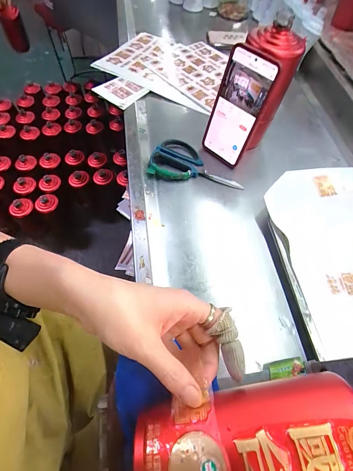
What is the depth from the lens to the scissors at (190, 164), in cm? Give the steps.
Edges: (147, 173), (241, 185)
Physical span across the view ≈ 16.5 cm
Span in pixels = √((241 − 147)² + (185 − 173)²) = 95 px
Focal length ≈ 260 px
Distance from the camera = focal length × physical span / span in pixels = 260 × 16.5 / 95 = 45.2 cm
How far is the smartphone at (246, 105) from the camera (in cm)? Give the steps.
Edges: (258, 51), (215, 158)
Physical span across the view ≈ 18.2 cm
Span in pixels = √((258 − 215)² + (158 − 51)²) = 115 px
Distance from the camera = focal length × physical span / span in pixels = 260 × 18.2 / 115 = 41.1 cm
